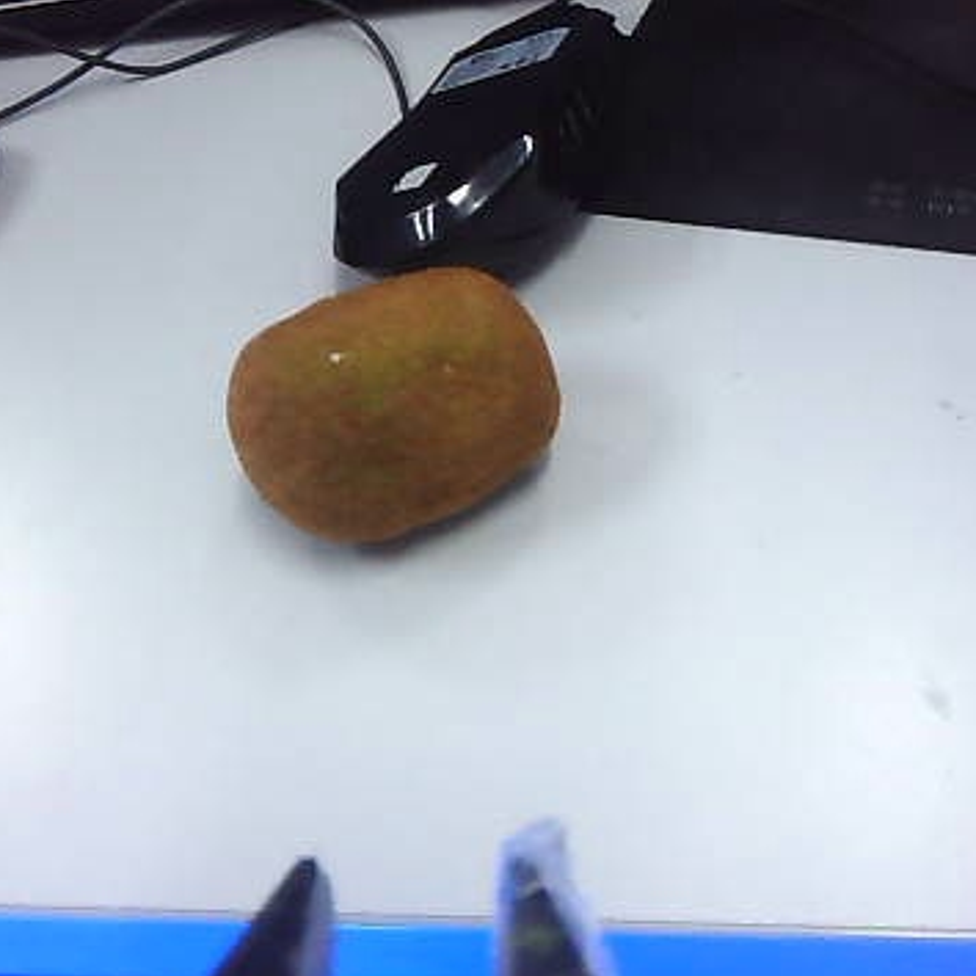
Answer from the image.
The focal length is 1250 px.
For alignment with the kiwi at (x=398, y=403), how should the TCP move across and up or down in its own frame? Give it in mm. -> Left 21 millimeters; down 53 millimeters.
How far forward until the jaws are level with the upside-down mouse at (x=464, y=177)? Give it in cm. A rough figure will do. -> 23 centimeters.
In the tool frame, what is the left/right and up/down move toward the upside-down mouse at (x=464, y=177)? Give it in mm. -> Left 13 millimeters; down 38 millimeters.
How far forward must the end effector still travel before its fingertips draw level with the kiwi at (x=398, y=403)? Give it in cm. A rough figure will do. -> 15 centimeters.
